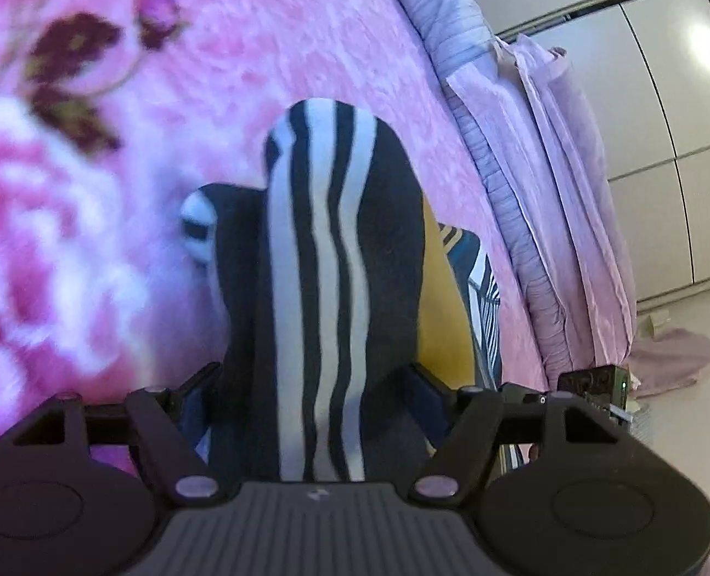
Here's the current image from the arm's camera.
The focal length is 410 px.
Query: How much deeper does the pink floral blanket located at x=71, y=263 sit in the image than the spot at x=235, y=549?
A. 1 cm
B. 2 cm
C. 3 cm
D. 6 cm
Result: D.
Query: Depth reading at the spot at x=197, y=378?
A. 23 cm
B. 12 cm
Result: B.
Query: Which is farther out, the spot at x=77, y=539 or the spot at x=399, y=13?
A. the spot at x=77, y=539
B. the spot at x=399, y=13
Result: B.
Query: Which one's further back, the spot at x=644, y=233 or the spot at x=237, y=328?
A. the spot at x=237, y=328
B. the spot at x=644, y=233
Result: B.
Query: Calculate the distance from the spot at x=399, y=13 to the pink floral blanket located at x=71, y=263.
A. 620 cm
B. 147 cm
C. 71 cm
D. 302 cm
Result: C.
